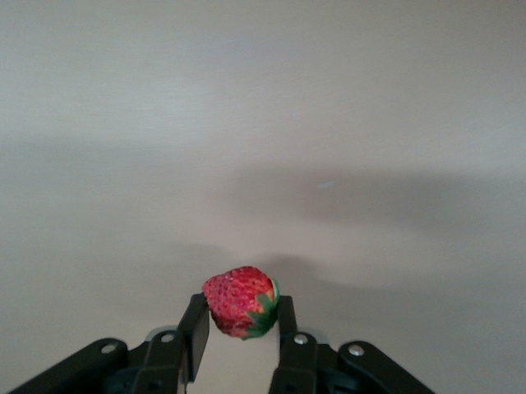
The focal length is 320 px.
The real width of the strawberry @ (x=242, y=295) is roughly 3.1 centimetres.
